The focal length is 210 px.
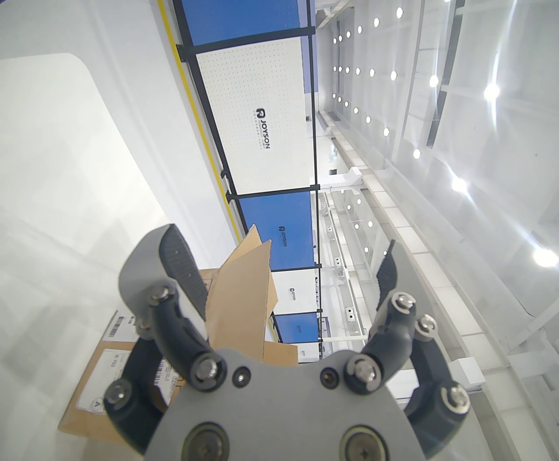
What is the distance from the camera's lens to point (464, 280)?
17.525 feet

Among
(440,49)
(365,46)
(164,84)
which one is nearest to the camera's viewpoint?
(164,84)

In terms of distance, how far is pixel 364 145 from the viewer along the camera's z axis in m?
9.29

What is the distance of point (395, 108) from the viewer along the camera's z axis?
7.33 meters

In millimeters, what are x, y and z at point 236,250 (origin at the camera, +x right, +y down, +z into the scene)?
(-92, 38, 398)

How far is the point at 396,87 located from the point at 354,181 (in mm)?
3438

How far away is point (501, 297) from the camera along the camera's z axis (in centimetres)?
439.5

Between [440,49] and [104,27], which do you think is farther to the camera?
[440,49]

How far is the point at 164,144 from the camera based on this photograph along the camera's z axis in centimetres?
149.3

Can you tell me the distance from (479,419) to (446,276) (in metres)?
3.70

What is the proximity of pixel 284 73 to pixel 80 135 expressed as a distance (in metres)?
2.06

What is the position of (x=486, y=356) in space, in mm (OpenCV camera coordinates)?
(4829, 3040, 4573)

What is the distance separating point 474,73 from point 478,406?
26.423 ft

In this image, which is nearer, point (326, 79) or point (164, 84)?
point (164, 84)

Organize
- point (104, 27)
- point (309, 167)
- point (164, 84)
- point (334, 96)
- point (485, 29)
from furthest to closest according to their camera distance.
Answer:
point (334, 96) > point (485, 29) > point (309, 167) > point (164, 84) > point (104, 27)

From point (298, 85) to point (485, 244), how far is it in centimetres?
563.7

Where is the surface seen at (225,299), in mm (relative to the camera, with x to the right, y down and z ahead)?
(-86, 99, 297)

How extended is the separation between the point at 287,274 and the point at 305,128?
2.35 m

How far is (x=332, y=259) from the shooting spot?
8218 millimetres

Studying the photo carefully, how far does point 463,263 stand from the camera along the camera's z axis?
535.4cm

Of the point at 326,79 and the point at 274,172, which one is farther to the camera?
the point at 326,79

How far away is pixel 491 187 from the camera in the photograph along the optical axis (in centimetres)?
436.6

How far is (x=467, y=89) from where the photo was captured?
451.2 cm
